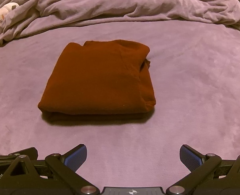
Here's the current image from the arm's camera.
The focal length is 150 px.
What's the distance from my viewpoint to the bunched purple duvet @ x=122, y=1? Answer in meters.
The depth is 0.545 m.

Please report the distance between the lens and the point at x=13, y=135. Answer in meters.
Roughly 0.289 m.

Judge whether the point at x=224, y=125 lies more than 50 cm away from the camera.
nope

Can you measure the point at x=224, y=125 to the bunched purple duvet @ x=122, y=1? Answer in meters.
Approximately 0.588 m.

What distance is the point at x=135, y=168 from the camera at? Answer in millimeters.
About 226 mm from the camera.

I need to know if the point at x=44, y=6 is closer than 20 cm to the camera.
nope

